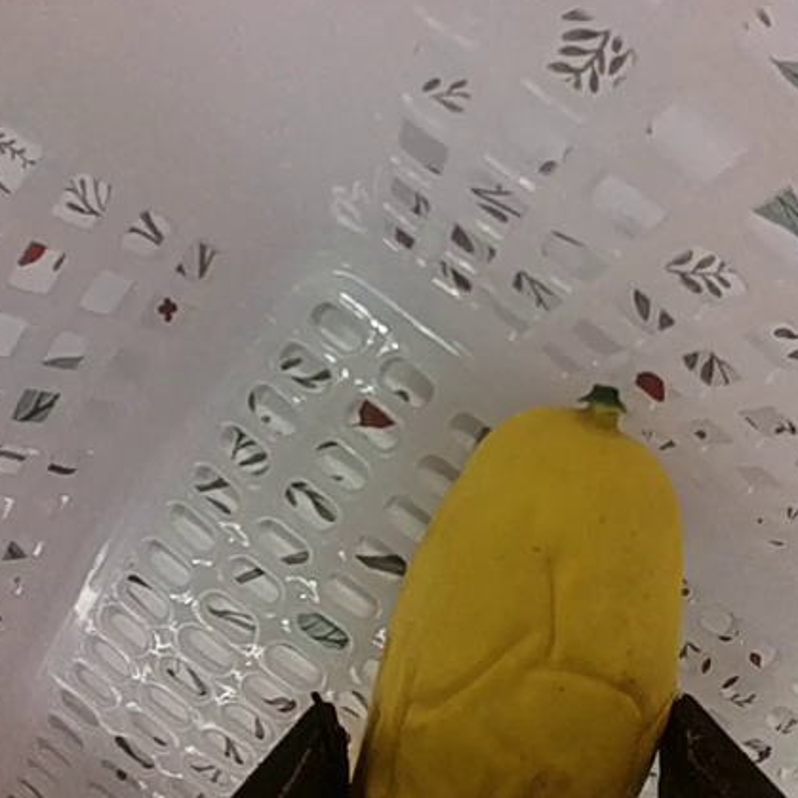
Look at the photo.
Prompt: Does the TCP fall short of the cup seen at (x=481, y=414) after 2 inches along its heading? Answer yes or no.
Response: The camera can't see the cup from here.

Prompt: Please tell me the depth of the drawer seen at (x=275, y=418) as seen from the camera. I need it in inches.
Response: No drawer in view, so I can't say.

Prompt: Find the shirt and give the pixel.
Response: No shirt in view, so I can't say.

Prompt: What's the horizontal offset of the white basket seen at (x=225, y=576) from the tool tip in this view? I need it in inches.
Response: Roughly 2 inches left.

